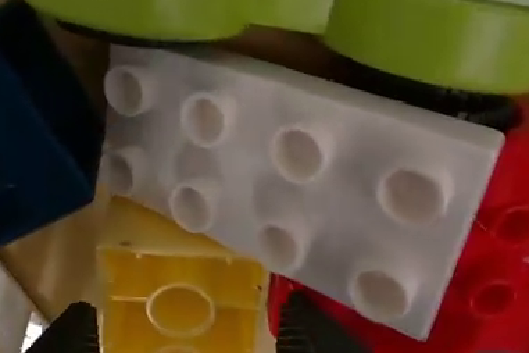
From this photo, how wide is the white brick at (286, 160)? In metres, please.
0.031
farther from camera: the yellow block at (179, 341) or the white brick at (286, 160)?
yellow block
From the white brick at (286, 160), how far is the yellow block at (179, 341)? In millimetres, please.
45
